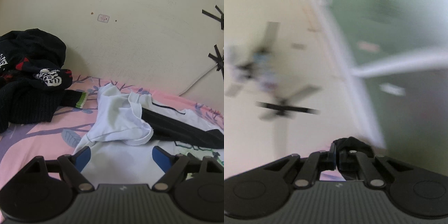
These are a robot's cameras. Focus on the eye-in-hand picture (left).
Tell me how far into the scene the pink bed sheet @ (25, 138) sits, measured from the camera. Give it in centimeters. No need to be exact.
Depth: 15 centimeters.

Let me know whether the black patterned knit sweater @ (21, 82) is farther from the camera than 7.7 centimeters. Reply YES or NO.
YES.

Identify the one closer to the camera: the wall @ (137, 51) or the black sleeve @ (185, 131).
the black sleeve

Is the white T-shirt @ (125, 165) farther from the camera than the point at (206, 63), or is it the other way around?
The point at (206, 63), by depth.

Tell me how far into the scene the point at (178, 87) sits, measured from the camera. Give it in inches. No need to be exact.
Depth: 17 inches.

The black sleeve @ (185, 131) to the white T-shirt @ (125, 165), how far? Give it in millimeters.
Looks like 163 millimeters.

